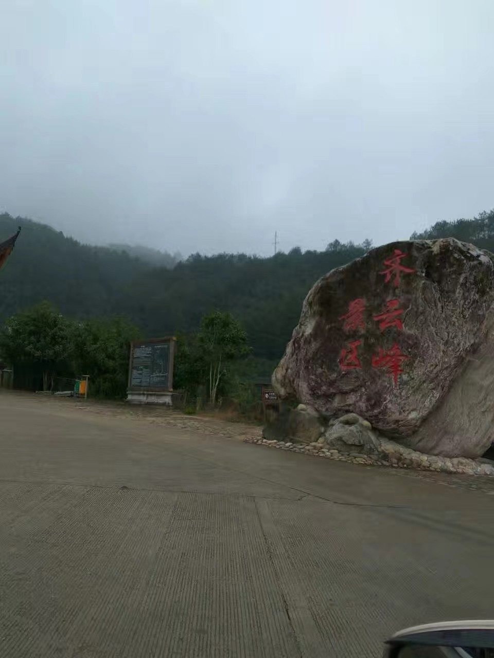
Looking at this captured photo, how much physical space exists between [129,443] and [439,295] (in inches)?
260

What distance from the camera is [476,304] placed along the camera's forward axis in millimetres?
9227

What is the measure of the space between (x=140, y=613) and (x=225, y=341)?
19.3 meters

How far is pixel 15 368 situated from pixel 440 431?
3103 cm

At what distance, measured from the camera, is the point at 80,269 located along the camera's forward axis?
6900 centimetres

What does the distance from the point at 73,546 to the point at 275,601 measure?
1735mm

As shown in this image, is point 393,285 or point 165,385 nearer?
point 393,285

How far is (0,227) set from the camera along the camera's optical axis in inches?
2547

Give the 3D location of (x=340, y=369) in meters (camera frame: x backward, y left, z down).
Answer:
(-10.07, -1.97, 0.85)

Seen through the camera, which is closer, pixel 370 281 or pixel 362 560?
pixel 362 560

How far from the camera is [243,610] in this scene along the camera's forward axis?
304 centimetres

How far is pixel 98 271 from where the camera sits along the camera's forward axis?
71.1 meters

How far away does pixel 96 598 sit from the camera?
3.08m

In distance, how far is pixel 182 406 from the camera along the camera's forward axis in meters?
20.1

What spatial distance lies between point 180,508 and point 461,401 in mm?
6709

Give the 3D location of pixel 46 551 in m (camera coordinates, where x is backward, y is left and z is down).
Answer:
(-3.77, 1.58, 1.75)

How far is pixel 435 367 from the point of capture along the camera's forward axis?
9039mm

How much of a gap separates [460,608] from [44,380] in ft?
106

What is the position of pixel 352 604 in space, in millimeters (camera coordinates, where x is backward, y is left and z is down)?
(-3207, -706, 1842)

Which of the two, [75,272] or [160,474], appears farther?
[75,272]

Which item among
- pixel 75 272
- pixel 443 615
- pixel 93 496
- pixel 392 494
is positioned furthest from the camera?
pixel 75 272

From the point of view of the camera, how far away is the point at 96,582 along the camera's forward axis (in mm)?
3289

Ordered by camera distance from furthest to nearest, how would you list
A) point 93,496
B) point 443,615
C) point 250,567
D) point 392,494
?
point 392,494 → point 93,496 → point 250,567 → point 443,615
